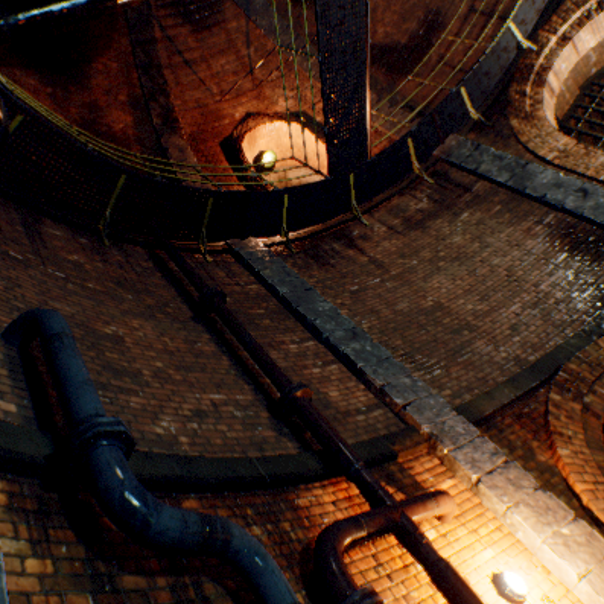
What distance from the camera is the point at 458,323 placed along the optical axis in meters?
8.09

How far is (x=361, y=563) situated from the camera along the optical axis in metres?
4.07

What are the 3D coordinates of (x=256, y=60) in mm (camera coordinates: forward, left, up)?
(12954, 1271, 6644)

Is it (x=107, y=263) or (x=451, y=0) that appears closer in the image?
(x=107, y=263)

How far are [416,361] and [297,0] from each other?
1099 cm

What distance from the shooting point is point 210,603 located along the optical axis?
289cm

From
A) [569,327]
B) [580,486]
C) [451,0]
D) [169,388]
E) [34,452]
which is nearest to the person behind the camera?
[34,452]

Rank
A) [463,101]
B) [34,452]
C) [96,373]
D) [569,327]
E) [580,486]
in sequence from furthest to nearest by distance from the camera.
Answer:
1. [463,101]
2. [569,327]
3. [580,486]
4. [96,373]
5. [34,452]

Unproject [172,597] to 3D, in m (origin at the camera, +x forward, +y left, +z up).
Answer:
(2.74, 0.73, -1.63)

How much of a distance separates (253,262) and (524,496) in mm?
5266

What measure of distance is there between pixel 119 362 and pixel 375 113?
8.82 m

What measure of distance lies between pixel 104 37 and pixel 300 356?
9.64m

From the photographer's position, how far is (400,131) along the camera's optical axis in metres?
11.8

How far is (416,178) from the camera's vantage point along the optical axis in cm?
1101

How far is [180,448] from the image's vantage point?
13.2 ft

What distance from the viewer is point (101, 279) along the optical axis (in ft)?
19.8

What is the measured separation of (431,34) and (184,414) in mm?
11947

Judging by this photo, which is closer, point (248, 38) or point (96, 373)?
point (96, 373)

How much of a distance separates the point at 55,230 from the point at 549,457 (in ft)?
23.0

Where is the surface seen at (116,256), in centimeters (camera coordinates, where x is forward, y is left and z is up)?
(705, 277, 69)

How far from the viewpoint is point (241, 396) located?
539cm

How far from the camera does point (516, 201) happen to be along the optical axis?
32.1 feet
